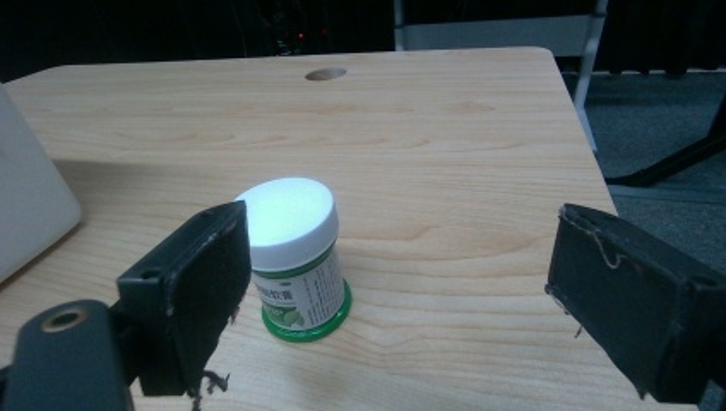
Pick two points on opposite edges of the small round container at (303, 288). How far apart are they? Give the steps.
Actual size ≈ 6.5 cm
Edges: (281, 178), (312, 340)
Apparent size = sqrt((312 - 281)^2 + (340 - 178)^2) = 165 px
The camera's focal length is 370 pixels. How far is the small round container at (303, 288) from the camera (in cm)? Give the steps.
Distance = focal length * actual size / apparent size = 370 * 6.5 / 165 = 14.6 cm
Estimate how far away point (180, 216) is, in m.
0.231
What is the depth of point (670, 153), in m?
1.419
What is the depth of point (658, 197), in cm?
119.4
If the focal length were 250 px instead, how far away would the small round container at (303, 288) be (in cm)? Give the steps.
Distance = focal length * actual size / apparent size = 250 * 6.5 / 165 = 9.8 cm
